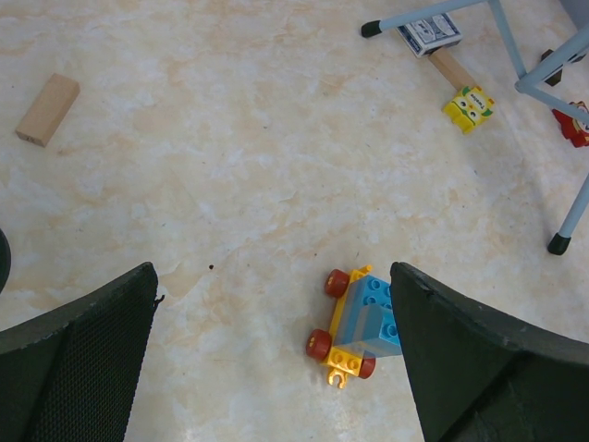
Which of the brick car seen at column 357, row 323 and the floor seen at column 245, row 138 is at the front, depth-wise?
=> The brick car.
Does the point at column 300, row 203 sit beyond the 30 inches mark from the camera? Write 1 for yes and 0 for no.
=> 0
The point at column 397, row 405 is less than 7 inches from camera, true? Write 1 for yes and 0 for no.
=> 0
